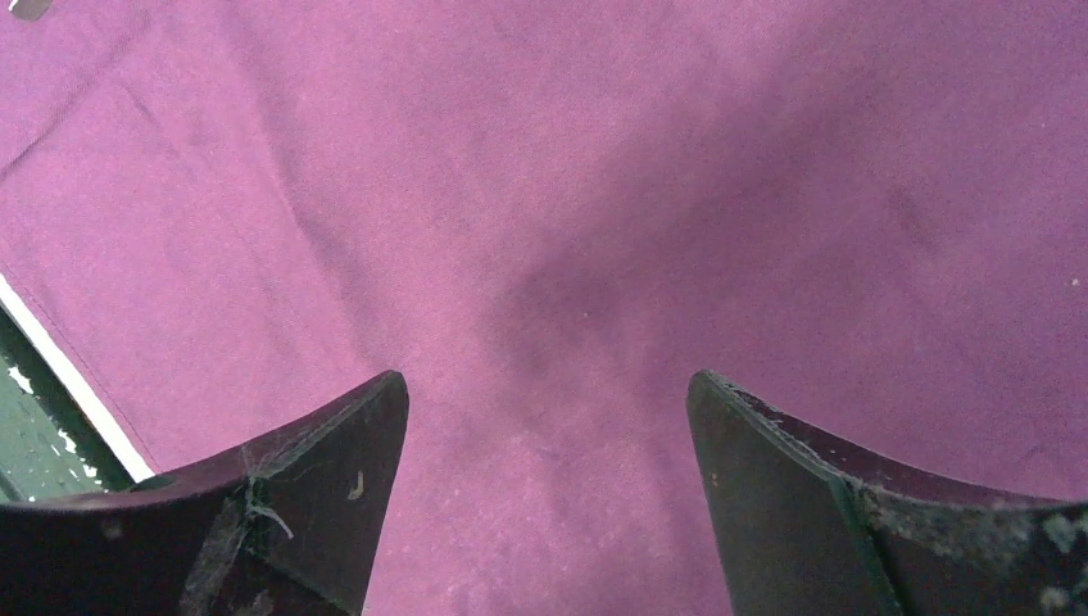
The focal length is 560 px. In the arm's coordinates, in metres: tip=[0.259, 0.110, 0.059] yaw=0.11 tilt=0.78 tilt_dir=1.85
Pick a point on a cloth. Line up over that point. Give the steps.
Cloth: pixel (553, 202)
Where the gripper would land: (573, 348)
Error right in the picture ≈ -0.006 m
Error up in the picture ≈ 0.052 m
Picture right, in the arm's axes = (cos(yaw), sin(yaw)) = (cos(0.11), sin(0.11)) = (0.994, 0.110)
Picture up, in the arm's axes = (-sin(yaw), cos(yaw)) = (-0.110, 0.994)
Move = error right * picture right + error up * picture up = -0.006 * (0.994, 0.110) + 0.052 * (-0.110, 0.994) = (-0.012, 0.051) m
New position = tip + move = (0.259, 0.110) + (-0.012, 0.051) = (0.247, 0.161) m
Length of the move = sqrt((-0.012)^2 + 0.051^2) = 0.052 m
Lined up before the move (within 0.02 m)? 0.052 >= 0.02, so no
